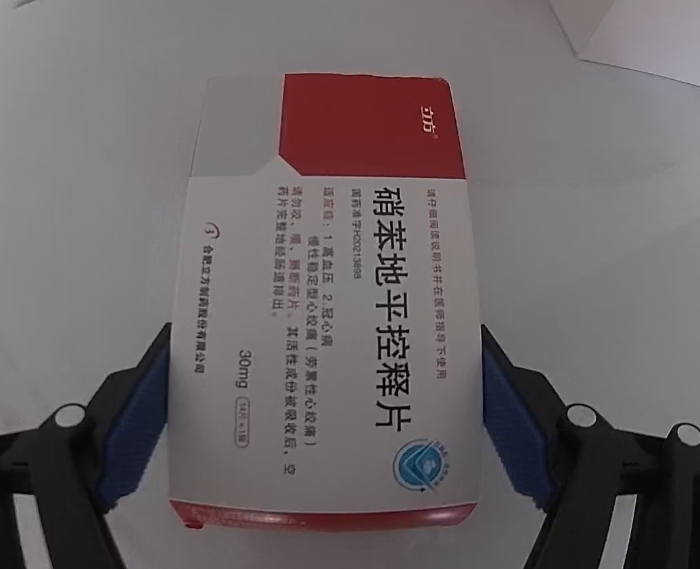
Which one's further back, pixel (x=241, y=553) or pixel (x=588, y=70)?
Pixel (x=588, y=70).
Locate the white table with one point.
(x=13, y=166)
